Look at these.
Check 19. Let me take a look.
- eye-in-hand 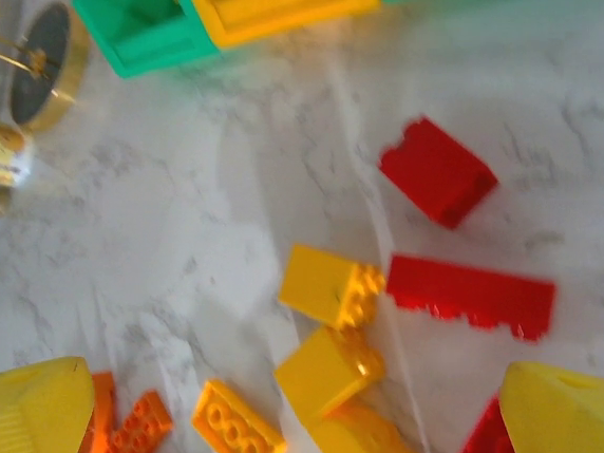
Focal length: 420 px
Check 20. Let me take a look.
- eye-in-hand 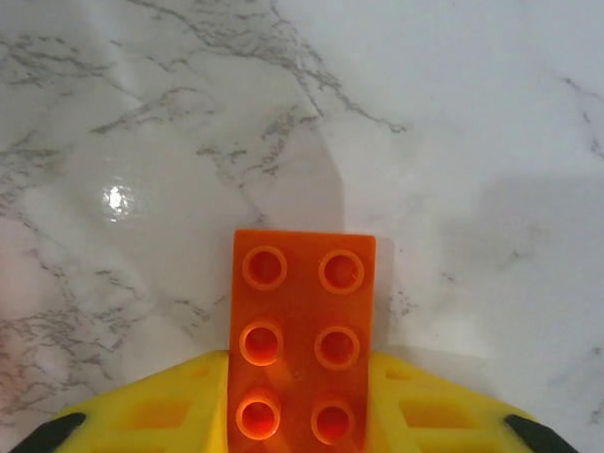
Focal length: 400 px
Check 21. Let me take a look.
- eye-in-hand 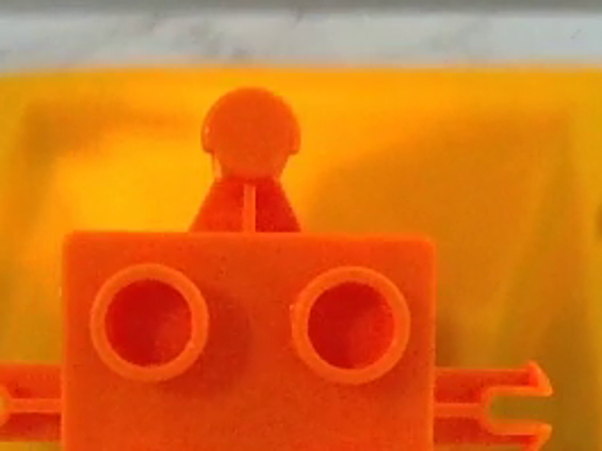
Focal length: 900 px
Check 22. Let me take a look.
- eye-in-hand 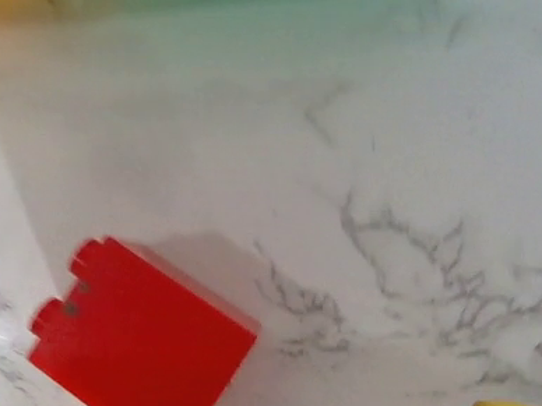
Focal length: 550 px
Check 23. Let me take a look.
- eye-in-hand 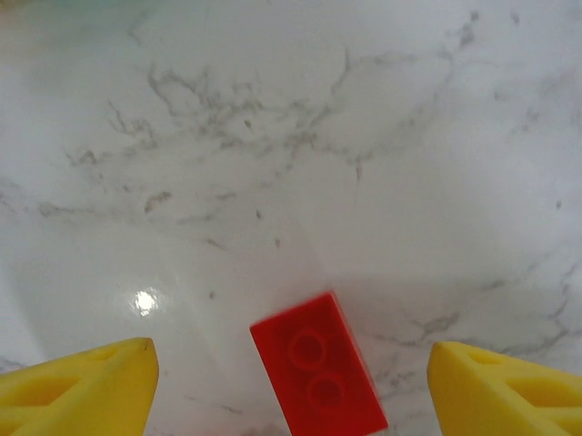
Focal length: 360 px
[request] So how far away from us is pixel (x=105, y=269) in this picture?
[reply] 16.5 cm
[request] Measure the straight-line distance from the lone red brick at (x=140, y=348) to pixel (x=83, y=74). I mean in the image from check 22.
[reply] 8.2 cm
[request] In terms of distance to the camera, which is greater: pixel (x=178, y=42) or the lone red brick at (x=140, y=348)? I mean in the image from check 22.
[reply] Pixel (x=178, y=42)
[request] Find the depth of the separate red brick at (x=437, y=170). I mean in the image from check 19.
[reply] 17.9 cm
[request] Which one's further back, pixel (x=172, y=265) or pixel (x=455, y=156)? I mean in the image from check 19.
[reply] Pixel (x=172, y=265)
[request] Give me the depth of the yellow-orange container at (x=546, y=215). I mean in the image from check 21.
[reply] 17.8 cm
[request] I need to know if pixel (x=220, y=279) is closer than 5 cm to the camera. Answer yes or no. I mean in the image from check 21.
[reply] No
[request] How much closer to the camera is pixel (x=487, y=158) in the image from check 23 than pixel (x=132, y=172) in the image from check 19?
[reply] 22.7 cm
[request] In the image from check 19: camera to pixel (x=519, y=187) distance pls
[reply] 18.9 cm
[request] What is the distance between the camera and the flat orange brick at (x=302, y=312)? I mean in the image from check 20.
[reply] 8.3 cm
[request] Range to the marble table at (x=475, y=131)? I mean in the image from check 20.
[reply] 9.9 cm
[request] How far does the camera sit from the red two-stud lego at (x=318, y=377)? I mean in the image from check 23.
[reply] 12.3 cm
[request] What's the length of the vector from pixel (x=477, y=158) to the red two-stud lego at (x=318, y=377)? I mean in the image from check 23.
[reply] 10.4 cm
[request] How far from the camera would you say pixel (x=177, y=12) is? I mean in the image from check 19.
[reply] 36.5 cm
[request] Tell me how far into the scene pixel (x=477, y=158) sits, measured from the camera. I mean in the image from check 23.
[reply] 14.1 cm
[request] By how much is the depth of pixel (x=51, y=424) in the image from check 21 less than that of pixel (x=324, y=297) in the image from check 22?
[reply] 5.9 cm
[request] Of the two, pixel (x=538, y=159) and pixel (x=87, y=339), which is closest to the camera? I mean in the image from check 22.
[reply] Pixel (x=87, y=339)
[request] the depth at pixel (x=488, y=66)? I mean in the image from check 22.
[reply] 14.9 cm
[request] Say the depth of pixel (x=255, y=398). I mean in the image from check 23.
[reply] 14.8 cm
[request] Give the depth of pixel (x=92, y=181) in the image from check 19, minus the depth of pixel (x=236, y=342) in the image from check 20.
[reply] 32.1 cm
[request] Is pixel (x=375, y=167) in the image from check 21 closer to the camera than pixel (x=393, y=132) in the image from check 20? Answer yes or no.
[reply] No
